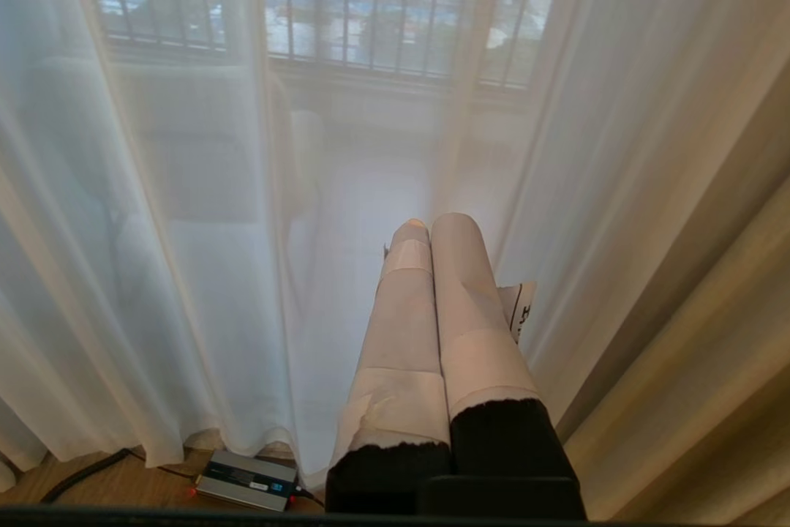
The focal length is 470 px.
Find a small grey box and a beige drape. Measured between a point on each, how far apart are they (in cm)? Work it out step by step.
Small grey box: at (248, 479), depth ~ 110.1 cm
Beige drape: at (764, 293), depth ~ 47.2 cm
Offset across the image ~ 86.1 cm
Depth offset = 110.1 - 47.2 = 62.9 cm
Total distance = sqrt(offset across the image**2 + depth offset**2) = sqrt(86.1**2 + 62.9**2) = 106.6 cm
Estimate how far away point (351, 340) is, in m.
0.804
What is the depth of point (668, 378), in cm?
57.5
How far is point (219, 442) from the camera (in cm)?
116.8
